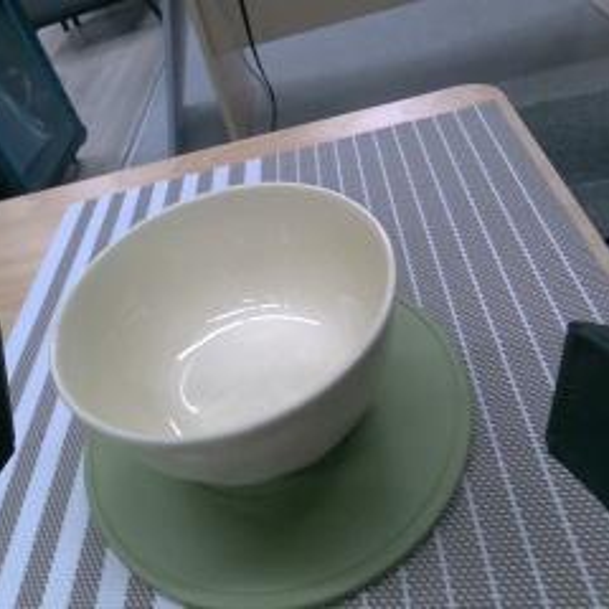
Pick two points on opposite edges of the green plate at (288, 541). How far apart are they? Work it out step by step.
Physical size ≈ 13.9 cm
Edges: (122, 558), (470, 405)
Apparent size = √((470 − 122)² + (558 − 405)²) = 380 px
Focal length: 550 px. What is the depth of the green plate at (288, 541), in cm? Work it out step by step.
Distance = focal length × physical size ÷ apparent size = 550 × 13.9 ÷ 380 = 20.1 cm
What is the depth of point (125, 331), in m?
0.226
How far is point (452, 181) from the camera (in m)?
0.300
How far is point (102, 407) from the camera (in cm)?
19.2
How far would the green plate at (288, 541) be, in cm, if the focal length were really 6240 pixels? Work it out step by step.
Distance = focal length × physical size ÷ apparent size = 6240 × 13.9 ÷ 380 = 228.3 cm
